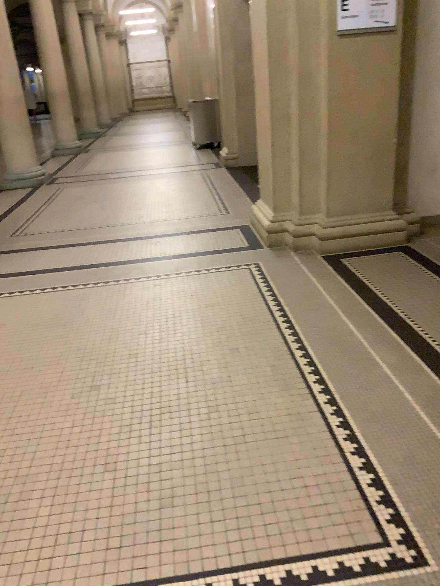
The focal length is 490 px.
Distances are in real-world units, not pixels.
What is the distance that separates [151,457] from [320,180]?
269 centimetres

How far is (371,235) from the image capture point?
3.96 meters

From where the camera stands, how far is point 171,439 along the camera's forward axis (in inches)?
80.1

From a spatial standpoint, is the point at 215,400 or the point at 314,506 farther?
the point at 215,400

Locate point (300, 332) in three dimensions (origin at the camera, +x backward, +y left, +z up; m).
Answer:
(-2.79, -0.46, -0.26)

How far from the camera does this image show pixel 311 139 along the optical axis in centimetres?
383

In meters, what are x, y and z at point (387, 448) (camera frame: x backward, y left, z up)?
(-1.87, -0.65, -0.62)

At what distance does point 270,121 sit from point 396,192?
1228mm

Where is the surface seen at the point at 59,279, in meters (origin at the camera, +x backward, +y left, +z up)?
(-3.94, 1.28, 0.06)

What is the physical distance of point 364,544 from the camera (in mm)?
1505

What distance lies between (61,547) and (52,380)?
108 centimetres

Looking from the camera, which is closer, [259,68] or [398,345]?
[398,345]

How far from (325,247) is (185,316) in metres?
1.47

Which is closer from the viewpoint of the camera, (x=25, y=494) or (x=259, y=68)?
(x=25, y=494)

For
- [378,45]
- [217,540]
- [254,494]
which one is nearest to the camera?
[217,540]

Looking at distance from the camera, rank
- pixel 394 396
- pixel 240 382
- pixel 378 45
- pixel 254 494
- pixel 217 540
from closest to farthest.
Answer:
1. pixel 217 540
2. pixel 254 494
3. pixel 394 396
4. pixel 240 382
5. pixel 378 45

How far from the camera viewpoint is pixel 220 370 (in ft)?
8.18

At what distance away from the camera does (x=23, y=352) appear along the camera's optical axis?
112 inches

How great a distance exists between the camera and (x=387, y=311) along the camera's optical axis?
115 inches

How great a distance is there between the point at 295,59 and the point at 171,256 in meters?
1.83

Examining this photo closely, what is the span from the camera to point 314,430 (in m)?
2.01

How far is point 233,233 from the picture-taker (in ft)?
15.2

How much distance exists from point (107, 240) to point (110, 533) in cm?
349
